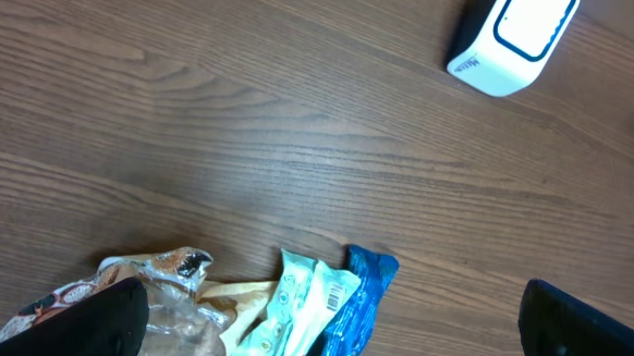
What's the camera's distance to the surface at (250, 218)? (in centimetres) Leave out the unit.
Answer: 35.8
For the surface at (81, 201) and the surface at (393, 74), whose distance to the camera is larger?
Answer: surface at (393, 74)
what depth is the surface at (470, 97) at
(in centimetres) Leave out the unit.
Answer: 42.7
